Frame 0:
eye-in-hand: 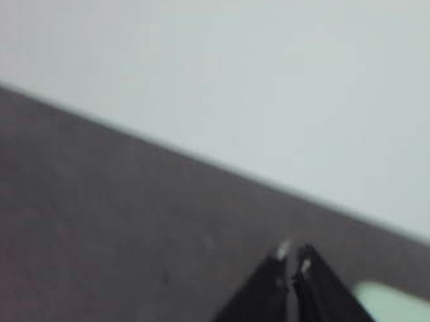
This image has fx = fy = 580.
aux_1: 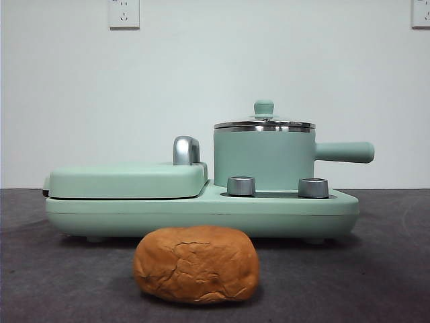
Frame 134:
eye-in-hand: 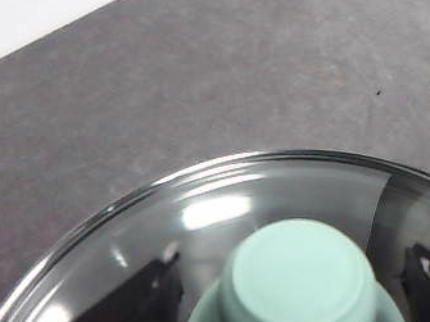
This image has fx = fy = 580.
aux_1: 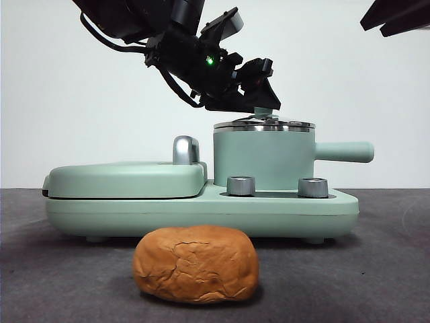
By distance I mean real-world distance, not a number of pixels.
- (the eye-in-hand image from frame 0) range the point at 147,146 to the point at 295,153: 0.192 metres
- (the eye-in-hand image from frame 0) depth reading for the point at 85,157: 0.675 metres
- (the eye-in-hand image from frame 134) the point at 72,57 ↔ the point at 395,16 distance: 0.294 metres
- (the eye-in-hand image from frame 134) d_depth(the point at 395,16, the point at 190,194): 0.331 metres
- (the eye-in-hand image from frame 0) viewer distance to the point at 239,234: 0.636 metres
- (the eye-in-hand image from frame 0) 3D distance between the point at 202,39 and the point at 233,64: 0.049 metres
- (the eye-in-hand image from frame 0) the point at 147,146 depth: 0.754 metres
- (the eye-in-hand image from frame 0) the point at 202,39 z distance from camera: 0.713 metres
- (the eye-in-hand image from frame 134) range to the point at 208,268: 0.186 metres
